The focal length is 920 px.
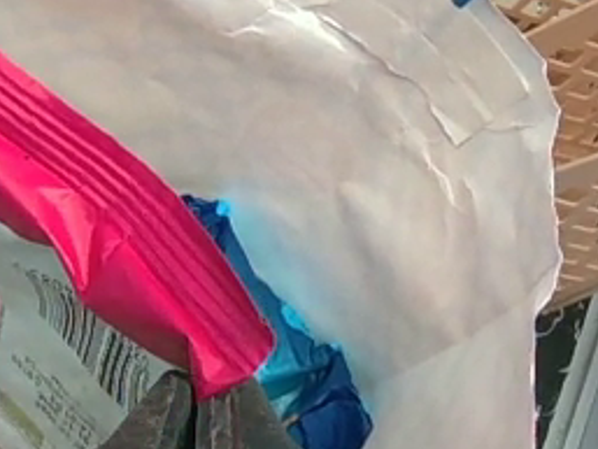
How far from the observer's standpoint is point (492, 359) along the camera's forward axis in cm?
31.1

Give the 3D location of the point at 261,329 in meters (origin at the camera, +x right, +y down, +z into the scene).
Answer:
(-0.006, 0.016, 0.141)

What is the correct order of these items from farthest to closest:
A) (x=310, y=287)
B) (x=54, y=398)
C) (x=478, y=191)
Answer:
(x=310, y=287) > (x=478, y=191) > (x=54, y=398)

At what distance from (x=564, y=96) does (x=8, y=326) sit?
405 millimetres

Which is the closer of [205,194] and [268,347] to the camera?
[268,347]

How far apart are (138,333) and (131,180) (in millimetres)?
25

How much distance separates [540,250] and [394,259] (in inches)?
3.43

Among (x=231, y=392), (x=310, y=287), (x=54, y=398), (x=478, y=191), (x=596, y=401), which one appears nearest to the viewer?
(x=231, y=392)

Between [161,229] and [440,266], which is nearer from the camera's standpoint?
[161,229]

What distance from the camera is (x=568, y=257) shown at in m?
0.521

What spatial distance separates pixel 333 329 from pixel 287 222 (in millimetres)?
54

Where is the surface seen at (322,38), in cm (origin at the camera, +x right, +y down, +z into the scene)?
(0.8, -7.1, 35.7)

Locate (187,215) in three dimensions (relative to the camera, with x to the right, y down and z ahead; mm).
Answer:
(-18, -1, 149)

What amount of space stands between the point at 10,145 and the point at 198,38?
0.235m

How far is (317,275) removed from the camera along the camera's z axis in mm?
423

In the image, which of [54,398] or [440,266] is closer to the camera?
[54,398]

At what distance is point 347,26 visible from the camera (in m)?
0.346

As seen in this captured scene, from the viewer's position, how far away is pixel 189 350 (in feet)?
0.453

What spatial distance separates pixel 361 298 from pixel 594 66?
19.4 cm

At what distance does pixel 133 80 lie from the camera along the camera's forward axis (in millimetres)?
409

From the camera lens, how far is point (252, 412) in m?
0.117

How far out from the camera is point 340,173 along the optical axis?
0.385 meters

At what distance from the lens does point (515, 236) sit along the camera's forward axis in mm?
315
